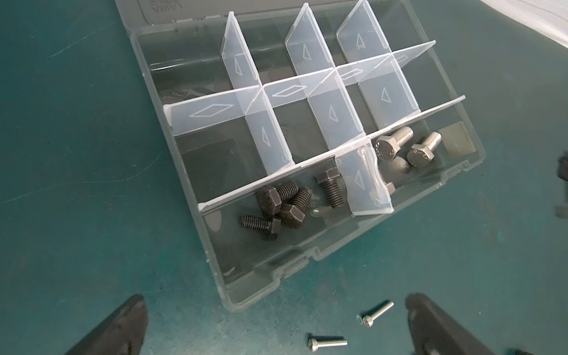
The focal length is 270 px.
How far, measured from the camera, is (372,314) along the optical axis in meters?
0.250

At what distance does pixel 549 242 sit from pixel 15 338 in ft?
1.788

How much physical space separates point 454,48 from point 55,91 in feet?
1.556

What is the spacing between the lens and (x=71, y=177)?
7.45 inches

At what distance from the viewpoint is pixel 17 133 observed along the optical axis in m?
0.183

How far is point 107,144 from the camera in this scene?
0.202m

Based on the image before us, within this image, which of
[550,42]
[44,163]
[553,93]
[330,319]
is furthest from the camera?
[550,42]

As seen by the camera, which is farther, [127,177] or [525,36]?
[525,36]

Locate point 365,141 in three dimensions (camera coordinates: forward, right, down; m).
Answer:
(0.222, 0.068, -0.029)

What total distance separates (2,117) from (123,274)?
136 millimetres

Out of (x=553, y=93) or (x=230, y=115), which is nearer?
(x=230, y=115)

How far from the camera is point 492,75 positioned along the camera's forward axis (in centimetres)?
39.8

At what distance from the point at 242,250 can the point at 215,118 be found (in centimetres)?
10.5

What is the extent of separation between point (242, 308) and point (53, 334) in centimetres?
12.2

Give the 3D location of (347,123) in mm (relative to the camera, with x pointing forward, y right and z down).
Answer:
(235, 56, -45)

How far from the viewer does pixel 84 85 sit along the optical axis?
0.204 metres

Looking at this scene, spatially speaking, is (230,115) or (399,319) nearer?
(230,115)

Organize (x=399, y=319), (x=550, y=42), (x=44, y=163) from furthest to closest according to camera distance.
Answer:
(x=550, y=42)
(x=399, y=319)
(x=44, y=163)

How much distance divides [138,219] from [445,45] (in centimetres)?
43.4

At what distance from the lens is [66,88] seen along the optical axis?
0.199 metres

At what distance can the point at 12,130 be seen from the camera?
18.2cm

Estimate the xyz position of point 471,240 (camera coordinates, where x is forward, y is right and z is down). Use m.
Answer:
(0.311, 0.212, 0.066)

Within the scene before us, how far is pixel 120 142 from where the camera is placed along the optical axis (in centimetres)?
20.5
